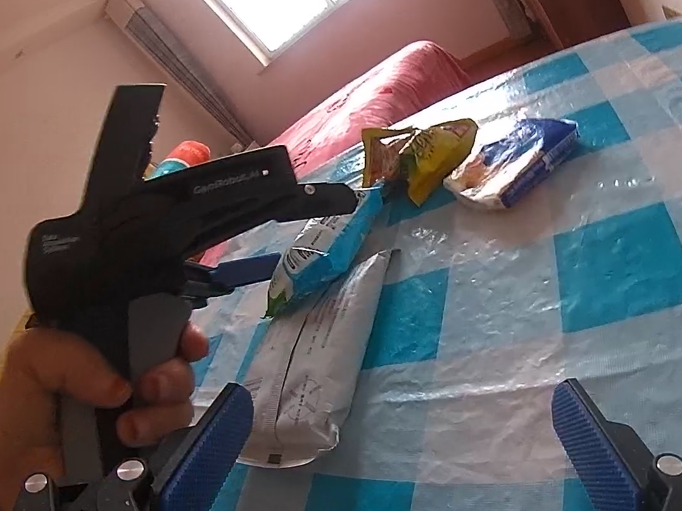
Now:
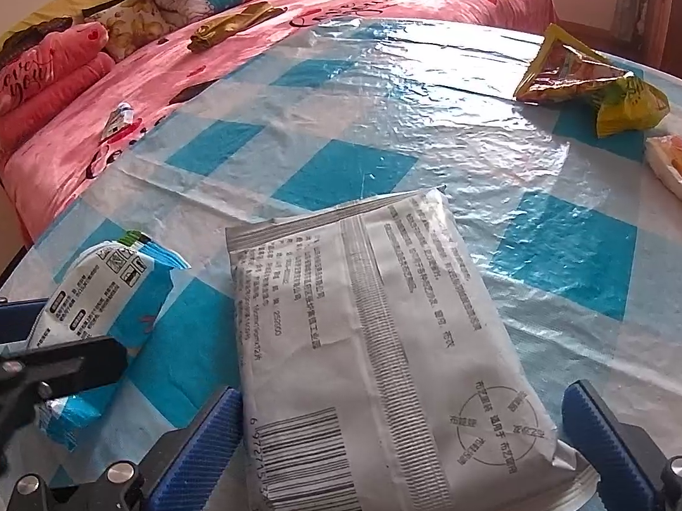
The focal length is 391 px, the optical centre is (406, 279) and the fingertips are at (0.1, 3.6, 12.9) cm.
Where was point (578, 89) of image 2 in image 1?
[390, 176]
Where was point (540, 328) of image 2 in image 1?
[376, 396]
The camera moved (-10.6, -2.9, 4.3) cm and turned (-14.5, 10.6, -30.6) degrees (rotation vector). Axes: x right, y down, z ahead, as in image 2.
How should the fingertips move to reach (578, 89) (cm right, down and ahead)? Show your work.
Same point in image 1: (390, 176)
Lens distortion: too large to triangulate
Estimated depth ≈ 19.8 cm
Right of the camera ≈ 10.3 cm
Down from the camera ≈ -11.4 cm
Offset = (right, down, depth) − fingertips = (10.3, -11.4, 19.8) − (0.1, 3.6, 12.9) = (10.2, -15.0, 6.9) cm
If I closed now, would that point be between the fingertips? no
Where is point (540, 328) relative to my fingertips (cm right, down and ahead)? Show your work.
Same point in image 1: (376, 396)
Lens distortion: small
Corrected for the turn = (376, 396) rotated by (14.5, -10.6, 30.6) degrees = (276, 250)
Parallax in x = 276 − 540 = -264 px
Pixels from centre = 276 − 406 = -130 px
Depth = (focal length × move right − pixels from centre × move ahead) / parallax = (391 × (-10.6) − (-130) × 4.3) / (-264) = (-4144.6 − (-559)) / (-264) = -3585.6 / (-264) = 13.6 cm
Right of the camera ≈ 4.9 cm
Down from the camera ≈ 1.8 cm
Offset = (right, down, depth) − fingertips = (4.9, 1.8, 13.6) − (0.1, 3.6, 12.9) = (4.8, -1.8, 0.7) cm
If I closed now, would that point be between the fingertips? maybe
